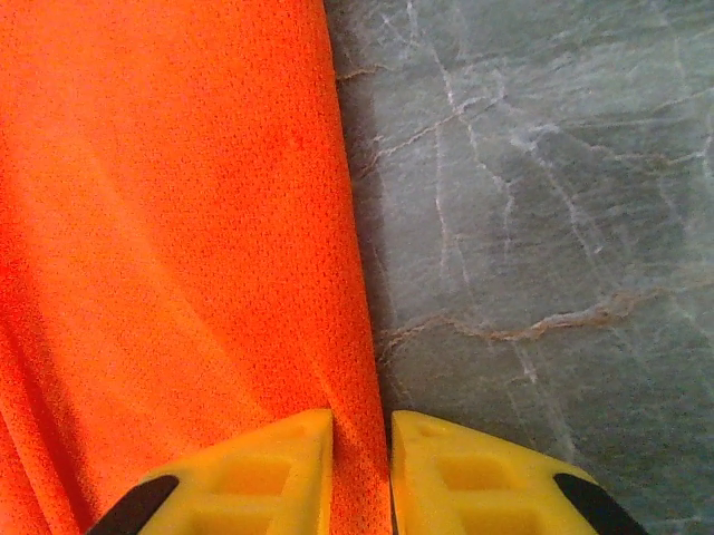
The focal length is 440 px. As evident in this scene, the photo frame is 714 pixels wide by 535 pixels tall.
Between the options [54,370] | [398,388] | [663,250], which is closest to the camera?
[663,250]

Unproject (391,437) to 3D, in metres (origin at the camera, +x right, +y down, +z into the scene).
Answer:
(0.006, 0.038, 0.095)

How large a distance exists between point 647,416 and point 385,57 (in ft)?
0.253

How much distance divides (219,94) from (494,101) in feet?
0.191

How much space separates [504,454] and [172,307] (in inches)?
3.40

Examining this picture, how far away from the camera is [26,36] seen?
11.0 cm

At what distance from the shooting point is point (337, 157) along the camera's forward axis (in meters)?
0.086

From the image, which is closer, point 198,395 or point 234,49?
point 234,49

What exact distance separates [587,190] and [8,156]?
150mm

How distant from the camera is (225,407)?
0.367ft

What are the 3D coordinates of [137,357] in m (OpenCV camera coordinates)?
(-0.064, 0.027, 0.124)

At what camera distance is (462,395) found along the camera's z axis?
0.084 m

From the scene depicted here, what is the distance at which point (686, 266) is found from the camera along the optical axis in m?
0.066

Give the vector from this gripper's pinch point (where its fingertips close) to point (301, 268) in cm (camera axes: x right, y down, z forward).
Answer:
(-1.3, -3.4, 0.1)

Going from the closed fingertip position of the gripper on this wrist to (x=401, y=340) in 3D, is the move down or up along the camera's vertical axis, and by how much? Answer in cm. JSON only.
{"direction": "up", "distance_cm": 2.0}

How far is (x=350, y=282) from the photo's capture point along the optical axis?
0.090 metres

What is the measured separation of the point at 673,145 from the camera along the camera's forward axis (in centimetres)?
6.4

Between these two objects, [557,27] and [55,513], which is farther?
[55,513]

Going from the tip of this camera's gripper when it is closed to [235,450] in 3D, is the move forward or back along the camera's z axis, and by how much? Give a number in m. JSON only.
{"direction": "back", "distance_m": 0.022}

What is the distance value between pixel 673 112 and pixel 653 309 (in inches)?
1.18

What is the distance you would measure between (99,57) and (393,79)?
75 mm

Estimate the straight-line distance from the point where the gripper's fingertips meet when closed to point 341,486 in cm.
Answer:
1.6

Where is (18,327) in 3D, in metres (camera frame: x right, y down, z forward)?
(-0.115, 0.021, 0.145)

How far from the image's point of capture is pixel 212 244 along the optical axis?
10.3 centimetres

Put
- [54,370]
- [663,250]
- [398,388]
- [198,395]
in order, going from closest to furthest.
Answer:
[663,250]
[398,388]
[198,395]
[54,370]

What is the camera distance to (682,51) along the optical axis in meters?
0.062

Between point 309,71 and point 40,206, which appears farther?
point 40,206
